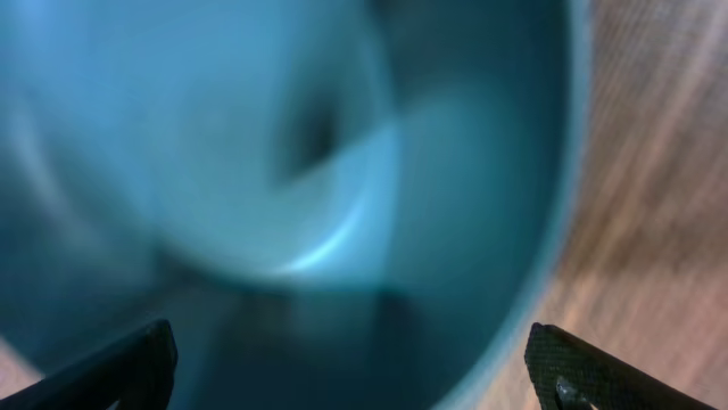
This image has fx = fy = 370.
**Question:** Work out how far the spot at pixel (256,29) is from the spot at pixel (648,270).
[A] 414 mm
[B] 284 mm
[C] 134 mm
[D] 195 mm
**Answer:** C

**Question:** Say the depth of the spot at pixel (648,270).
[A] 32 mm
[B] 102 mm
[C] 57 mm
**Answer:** B

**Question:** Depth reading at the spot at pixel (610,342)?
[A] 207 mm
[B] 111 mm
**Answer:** B

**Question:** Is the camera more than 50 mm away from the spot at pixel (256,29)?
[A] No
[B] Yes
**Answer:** B

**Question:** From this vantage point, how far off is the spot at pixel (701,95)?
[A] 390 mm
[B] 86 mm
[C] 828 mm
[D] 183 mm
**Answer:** B

